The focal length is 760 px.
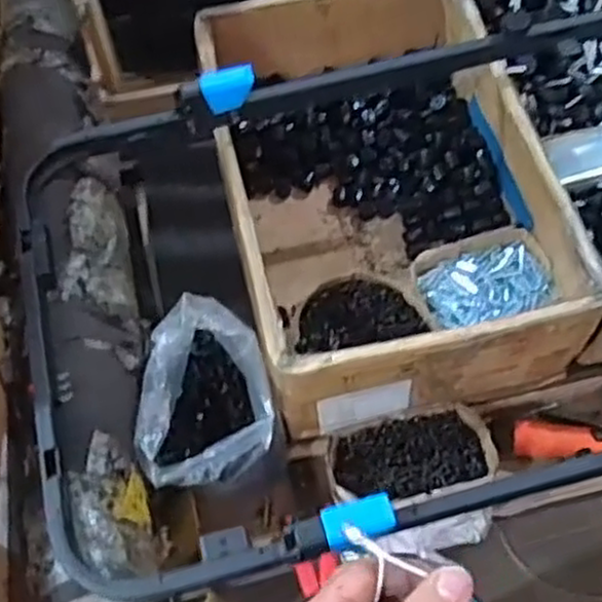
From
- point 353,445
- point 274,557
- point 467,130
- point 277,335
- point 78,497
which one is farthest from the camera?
point 467,130

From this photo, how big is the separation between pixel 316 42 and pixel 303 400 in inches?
20.96

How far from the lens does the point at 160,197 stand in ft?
3.54

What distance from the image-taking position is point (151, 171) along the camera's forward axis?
1.09 m

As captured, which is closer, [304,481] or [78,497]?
[78,497]

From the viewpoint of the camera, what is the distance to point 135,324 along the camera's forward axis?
0.79m

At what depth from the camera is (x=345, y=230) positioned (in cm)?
101.0

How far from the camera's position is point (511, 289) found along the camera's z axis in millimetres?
867

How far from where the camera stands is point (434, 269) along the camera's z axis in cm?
91.1

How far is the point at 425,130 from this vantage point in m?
1.02

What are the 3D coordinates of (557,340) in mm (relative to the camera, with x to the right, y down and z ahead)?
(266, 42, 787)

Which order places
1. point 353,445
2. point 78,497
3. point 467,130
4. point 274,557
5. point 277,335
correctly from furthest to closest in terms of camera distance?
point 467,130 → point 353,445 → point 277,335 → point 78,497 → point 274,557

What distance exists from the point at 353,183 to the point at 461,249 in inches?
7.26

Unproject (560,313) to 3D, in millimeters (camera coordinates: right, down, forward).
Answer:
(253, 13, 740)

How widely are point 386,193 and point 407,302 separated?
202 mm

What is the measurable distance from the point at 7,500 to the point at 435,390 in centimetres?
44.2

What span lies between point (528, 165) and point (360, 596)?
2.013ft

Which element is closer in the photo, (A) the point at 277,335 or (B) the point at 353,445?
(A) the point at 277,335

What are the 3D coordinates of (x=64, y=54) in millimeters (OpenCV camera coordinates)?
(-295, -306, 967)

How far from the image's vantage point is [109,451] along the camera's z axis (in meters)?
0.69

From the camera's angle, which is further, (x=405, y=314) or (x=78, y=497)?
(x=405, y=314)

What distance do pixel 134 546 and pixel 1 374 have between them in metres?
0.21

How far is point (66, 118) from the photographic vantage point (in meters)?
0.89
